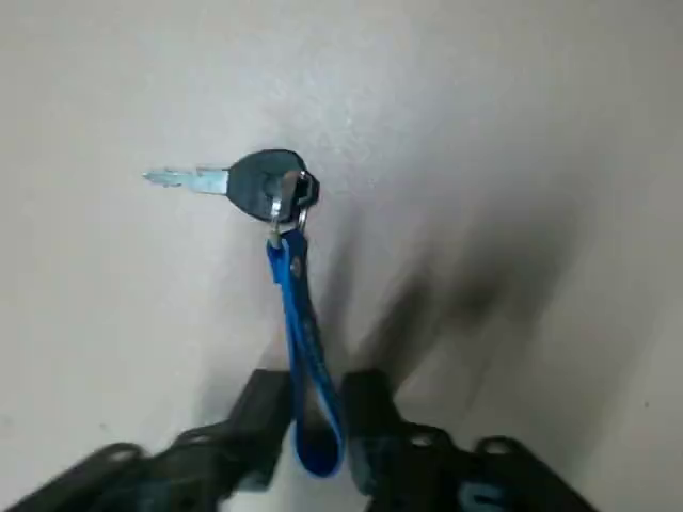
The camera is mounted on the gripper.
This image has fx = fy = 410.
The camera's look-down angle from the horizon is 83 deg.
